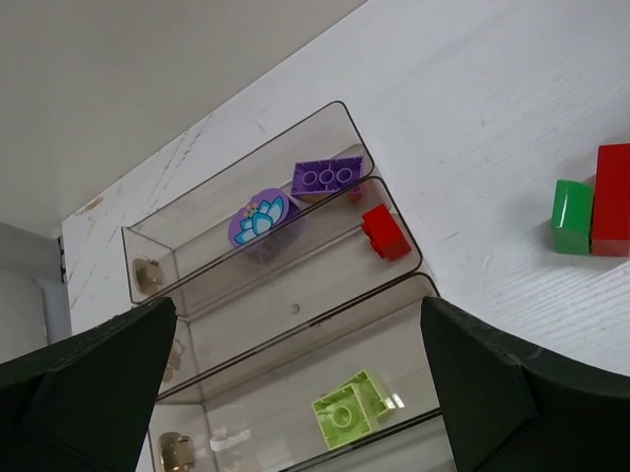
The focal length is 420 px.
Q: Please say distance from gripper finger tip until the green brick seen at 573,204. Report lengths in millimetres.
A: 196
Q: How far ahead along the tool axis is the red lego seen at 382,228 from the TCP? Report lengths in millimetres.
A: 126
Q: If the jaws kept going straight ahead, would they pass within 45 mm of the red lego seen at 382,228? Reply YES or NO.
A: NO
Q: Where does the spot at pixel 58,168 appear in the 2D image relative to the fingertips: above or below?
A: above
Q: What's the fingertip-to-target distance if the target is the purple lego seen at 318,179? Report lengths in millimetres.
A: 225
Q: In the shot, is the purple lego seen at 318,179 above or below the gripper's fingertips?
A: above
